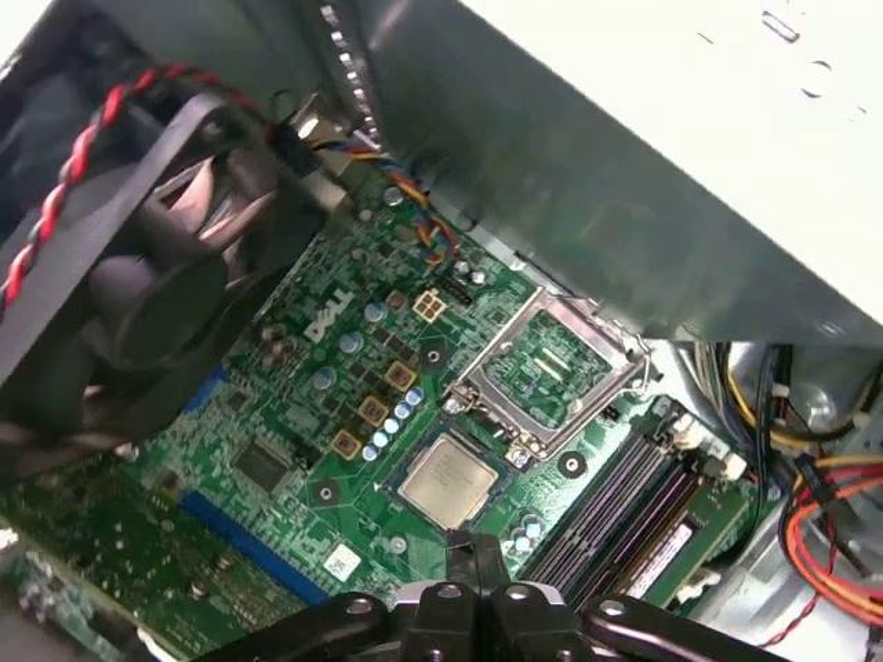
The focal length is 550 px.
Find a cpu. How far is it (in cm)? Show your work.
Location: (447, 479)
Opposite edges: (424, 515), (472, 454)
Apparent size = sqrt((472 - 424)**2 + (515 - 454)**2) = 78 px
Real size ~ 3.3 cm
Depth = focal length * real size / apparent size = 550 * 3.3 / 78 = 23.3 cm
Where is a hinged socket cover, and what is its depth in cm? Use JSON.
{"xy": [544, 367], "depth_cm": 23.6}
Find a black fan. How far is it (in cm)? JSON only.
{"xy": [124, 276], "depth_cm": 12.0}
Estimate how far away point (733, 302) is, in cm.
12.7
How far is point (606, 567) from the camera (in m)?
0.228
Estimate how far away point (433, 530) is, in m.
0.235
